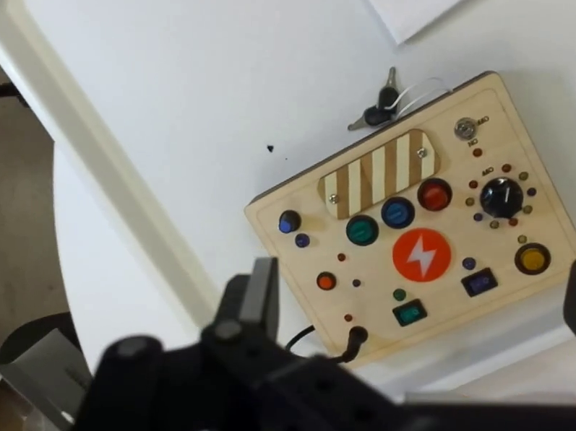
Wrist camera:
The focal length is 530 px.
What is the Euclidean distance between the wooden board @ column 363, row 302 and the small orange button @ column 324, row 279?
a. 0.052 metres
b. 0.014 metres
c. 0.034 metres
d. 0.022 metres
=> c
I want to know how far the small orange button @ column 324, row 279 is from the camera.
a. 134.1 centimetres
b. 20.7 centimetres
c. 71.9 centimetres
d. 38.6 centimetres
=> d
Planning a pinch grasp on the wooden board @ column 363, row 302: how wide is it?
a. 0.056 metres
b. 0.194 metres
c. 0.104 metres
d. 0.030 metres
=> b
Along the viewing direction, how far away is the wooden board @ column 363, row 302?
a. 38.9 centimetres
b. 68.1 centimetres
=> a
